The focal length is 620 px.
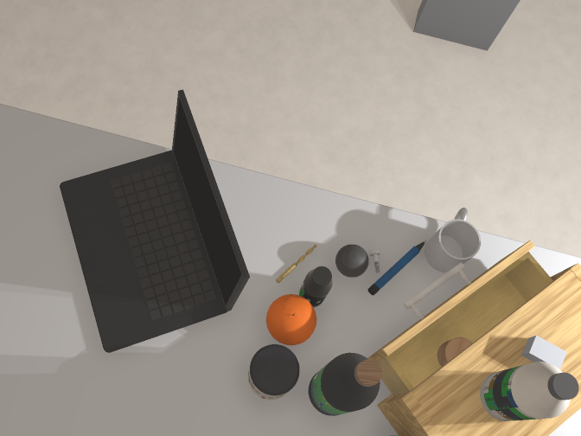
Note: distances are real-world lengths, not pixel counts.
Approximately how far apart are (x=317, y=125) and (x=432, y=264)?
1.059 meters

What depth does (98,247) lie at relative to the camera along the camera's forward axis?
1.050 meters

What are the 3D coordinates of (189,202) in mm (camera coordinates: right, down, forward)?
(-177, -27, 1091)

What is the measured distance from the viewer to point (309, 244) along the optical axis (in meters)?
1.097

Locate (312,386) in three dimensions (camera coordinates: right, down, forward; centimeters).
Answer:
(3.4, 25.9, 96.0)

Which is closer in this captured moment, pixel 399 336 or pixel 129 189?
pixel 399 336

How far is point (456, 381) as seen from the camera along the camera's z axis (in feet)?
2.892

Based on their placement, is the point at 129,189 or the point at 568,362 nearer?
the point at 568,362

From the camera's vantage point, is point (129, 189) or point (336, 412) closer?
point (336, 412)

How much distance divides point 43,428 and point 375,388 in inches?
20.64

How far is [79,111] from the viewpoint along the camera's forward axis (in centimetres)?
200.7

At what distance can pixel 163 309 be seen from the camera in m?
1.024

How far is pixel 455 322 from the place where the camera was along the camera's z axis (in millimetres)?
1053

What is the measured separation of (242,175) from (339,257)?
0.778ft

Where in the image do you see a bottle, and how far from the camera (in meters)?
[528, 392], 0.750 meters

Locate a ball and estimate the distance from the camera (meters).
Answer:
(352, 260), 1.036 meters

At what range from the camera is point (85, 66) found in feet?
6.774

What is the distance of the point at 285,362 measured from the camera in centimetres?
91.7

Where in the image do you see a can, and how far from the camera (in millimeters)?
(273, 371), 911 millimeters

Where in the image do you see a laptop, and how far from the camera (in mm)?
(156,240), 1063 mm

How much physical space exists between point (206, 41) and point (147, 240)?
125.8 cm
